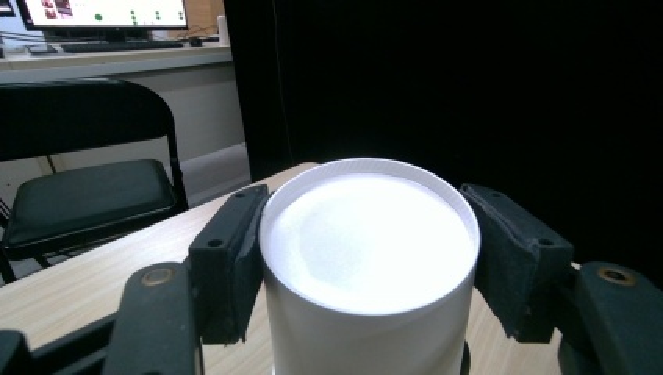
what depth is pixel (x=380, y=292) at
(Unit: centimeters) 7 cm
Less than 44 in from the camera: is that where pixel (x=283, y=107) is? no
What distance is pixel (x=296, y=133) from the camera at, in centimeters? 154 cm
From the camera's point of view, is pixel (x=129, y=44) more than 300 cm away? no
